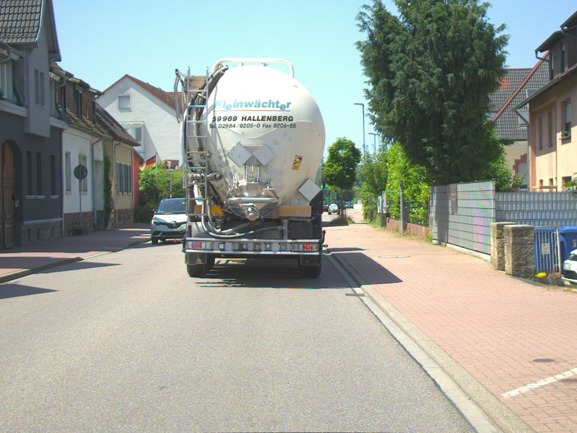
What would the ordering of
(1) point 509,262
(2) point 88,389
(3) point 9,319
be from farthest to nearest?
(1) point 509,262 → (3) point 9,319 → (2) point 88,389

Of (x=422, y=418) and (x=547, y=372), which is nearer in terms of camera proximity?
(x=422, y=418)

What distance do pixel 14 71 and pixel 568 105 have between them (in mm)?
20455

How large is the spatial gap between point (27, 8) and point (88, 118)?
32.0ft

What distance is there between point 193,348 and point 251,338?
100 centimetres

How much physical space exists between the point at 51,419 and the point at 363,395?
2419mm

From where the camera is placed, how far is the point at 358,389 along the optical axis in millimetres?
9735

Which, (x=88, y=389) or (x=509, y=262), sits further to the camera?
(x=509, y=262)

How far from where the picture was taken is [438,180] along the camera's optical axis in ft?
125

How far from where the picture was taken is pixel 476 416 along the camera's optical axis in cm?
868

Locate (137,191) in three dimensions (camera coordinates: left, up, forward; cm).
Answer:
(851, 140, 6959)

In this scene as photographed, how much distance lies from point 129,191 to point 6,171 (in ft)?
91.7

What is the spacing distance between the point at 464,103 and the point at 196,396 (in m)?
24.6

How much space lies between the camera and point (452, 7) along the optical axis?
1301 inches

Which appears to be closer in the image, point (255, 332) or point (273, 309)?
point (255, 332)

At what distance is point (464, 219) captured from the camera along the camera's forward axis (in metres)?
33.5

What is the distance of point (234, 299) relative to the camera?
18.4 metres

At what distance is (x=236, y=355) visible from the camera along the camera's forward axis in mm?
11757

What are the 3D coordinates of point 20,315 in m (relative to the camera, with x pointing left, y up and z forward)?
(3.54, -1.30, 16.36)

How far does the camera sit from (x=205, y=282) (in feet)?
70.9

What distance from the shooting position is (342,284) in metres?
21.4

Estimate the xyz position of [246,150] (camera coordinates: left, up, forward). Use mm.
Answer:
(698, 1074, 20349)

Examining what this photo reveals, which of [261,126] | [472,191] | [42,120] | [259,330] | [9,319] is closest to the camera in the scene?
[259,330]
